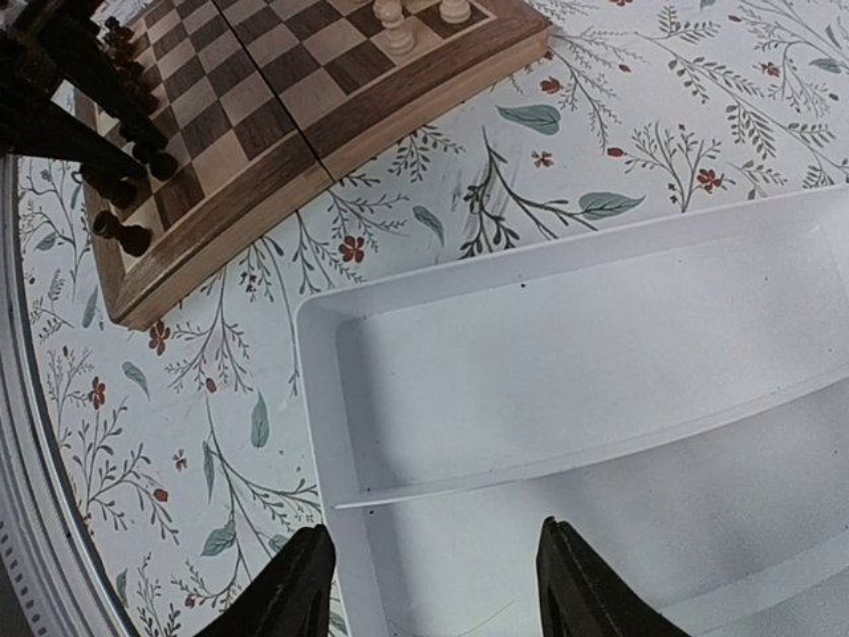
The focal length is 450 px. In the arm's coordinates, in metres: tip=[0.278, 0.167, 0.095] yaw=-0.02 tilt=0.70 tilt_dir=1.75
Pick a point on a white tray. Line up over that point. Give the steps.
White tray: at (470, 381)
Spot straight below the gripper: (464, 495)
Offset right in the image ≈ 0.003 m
Offset up in the image ≈ 0.046 m
Image right, in the arm's axes = (cos(yaw), sin(yaw)) = (cos(-0.02), sin(-0.02)) = (1.000, -0.020)
Image up, in the arm's axes = (-sin(yaw), cos(yaw)) = (0.020, 1.000)
Move = offset right × image right + offset up × image up = 0.003 × (1.000, -0.020) + 0.046 × (0.020, 1.000) = (0.004, 0.046) m
Target = tip + move = (0.278, 0.167) + (0.004, 0.046) = (0.282, 0.213) m
Distance to move = √(0.004² + 0.046²) = 0.046 m
Lined up to begin with (within 0.02 m)? 0.046 ≥ 0.02, so no
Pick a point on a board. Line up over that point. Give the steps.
Board: at (281, 93)
Spot straight below the gripper: (464, 495)
Offset right in the image ≈ -0.087 m
Offset up in the image ≈ 0.196 m
Image right, in the arm's axes = (cos(yaw), sin(yaw)) = (cos(-0.02), sin(-0.02)) = (1.000, -0.020)
Image up, in the arm's axes = (-sin(yaw), cos(yaw)) = (0.020, 1.000)
Move = offset right × image right + offset up × image up = -0.087 × (1.000, -0.020) + 0.196 × (0.020, 1.000) = (-0.083, 0.198) m
Target = tip + move = (0.278, 0.167) + (-0.083, 0.198) = (0.195, 0.365) m
Distance to move = √((-0.083)² + 0.198²) = 0.215 m
Lined up to begin with (within 0.02 m)? 0.215 ≥ 0.02, so no
